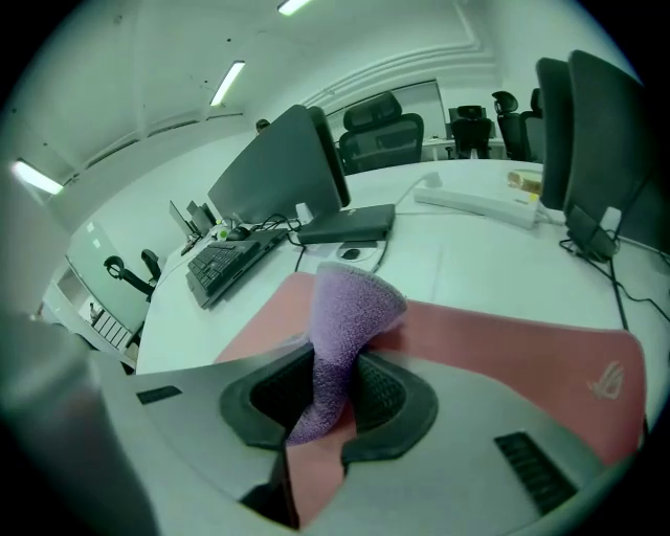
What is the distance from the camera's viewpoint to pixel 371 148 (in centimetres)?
77.8

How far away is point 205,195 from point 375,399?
14.010 ft

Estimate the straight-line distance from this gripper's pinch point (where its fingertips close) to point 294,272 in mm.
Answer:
145

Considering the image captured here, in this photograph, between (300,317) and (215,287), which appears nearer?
(300,317)

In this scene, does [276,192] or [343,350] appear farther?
[276,192]

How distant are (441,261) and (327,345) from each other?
16.3cm

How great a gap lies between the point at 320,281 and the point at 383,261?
5.13 inches

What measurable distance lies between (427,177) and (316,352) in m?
0.35

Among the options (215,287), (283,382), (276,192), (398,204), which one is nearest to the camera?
(283,382)

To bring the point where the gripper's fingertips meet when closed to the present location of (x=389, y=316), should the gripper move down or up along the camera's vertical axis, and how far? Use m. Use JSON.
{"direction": "up", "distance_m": 0.020}

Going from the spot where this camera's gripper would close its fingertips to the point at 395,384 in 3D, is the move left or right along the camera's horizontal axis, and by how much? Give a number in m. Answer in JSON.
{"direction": "right", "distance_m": 0.036}

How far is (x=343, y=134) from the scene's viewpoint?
2.692 ft

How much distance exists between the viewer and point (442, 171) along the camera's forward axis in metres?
0.44

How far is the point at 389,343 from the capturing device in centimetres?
11.8

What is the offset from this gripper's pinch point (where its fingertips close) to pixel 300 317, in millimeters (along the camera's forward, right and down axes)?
(64, -28, 7)

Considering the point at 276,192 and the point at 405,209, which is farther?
the point at 276,192

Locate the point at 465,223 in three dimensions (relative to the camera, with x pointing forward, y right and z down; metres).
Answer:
(0.200, 0.207, -0.064)

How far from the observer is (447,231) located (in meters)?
0.20

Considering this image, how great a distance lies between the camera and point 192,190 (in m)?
2.57

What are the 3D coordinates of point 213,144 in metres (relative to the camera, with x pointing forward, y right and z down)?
(2.661, -2.809, -2.823)

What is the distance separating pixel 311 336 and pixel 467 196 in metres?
0.31

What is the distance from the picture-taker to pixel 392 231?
249 mm

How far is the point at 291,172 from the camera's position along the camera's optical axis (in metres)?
0.33

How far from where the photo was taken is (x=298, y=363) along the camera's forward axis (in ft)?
0.25

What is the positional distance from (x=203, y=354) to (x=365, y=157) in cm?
107.9

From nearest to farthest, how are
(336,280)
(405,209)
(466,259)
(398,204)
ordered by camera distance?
(336,280), (466,259), (405,209), (398,204)

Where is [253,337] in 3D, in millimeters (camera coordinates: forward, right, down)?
(169, -94, 88)
